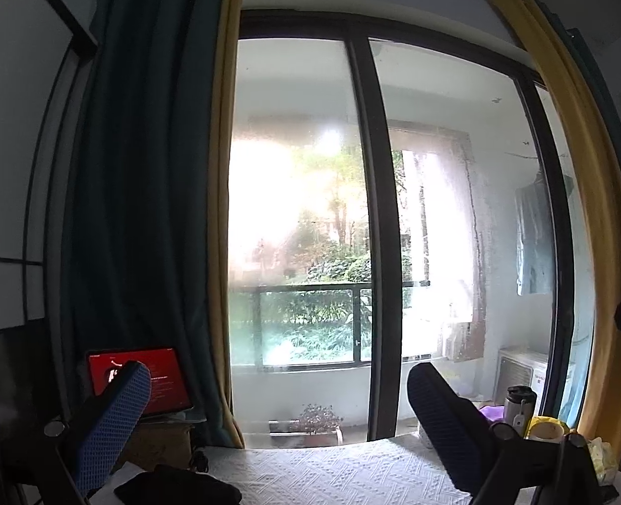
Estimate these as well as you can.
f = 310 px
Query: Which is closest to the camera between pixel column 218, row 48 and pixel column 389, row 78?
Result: Pixel column 218, row 48
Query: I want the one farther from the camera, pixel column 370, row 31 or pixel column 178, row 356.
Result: Pixel column 370, row 31
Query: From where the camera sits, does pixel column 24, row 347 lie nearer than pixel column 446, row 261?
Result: Yep
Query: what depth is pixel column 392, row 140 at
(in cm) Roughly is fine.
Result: ~86 cm
